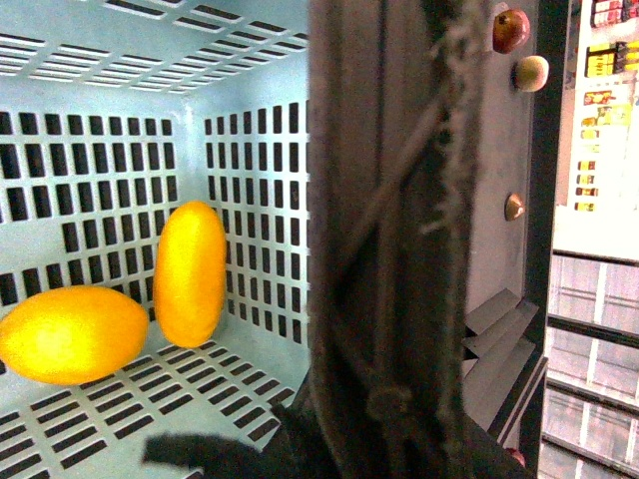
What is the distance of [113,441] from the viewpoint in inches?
9.26

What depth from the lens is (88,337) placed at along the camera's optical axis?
0.250m

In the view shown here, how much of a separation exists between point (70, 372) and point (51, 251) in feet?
0.268

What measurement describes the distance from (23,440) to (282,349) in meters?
0.169

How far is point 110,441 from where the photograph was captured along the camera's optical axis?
0.235m

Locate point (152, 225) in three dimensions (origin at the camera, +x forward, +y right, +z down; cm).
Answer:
(31.6, -13.3, -1.6)

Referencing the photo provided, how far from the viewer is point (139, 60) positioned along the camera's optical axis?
0.740 ft

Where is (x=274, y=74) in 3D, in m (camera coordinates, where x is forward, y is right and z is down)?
(0.252, -0.029, -0.108)

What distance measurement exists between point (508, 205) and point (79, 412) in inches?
41.09

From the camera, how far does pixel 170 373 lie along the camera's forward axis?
0.297 m

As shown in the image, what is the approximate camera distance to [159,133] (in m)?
0.310

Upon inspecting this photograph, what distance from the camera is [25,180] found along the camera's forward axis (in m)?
0.251

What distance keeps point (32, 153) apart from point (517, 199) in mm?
1069

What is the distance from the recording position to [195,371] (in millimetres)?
301

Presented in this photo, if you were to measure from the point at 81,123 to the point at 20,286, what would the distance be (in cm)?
11.5

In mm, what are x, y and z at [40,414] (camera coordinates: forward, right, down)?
(254, -179, 109)

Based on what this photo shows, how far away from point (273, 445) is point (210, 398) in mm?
212

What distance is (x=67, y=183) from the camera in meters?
0.269

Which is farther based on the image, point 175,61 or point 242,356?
point 242,356
